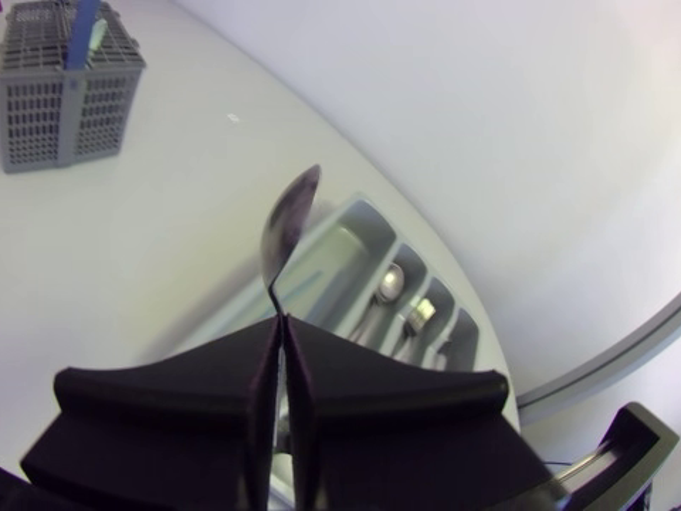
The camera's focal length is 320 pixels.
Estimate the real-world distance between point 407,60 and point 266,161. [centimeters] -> Approx. 38.8 cm
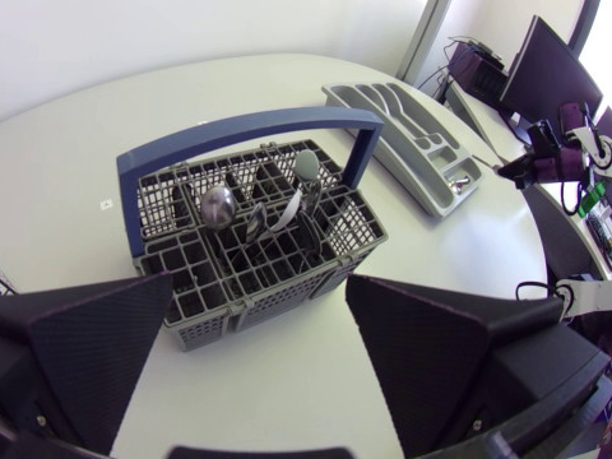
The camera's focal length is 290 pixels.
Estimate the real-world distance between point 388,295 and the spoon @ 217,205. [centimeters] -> Approx. 15.9 cm
